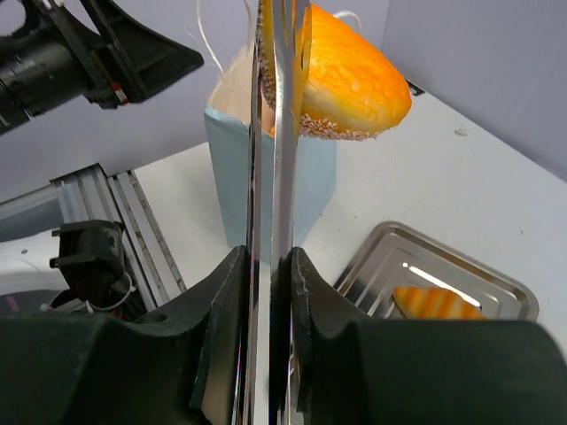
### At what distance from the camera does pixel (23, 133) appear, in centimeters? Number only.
59.3

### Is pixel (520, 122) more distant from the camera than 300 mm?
yes

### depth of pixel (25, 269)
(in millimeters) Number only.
398

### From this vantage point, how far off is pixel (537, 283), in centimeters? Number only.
52.3

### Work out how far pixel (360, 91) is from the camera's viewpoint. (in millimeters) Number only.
179

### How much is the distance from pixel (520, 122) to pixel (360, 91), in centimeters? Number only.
68.1

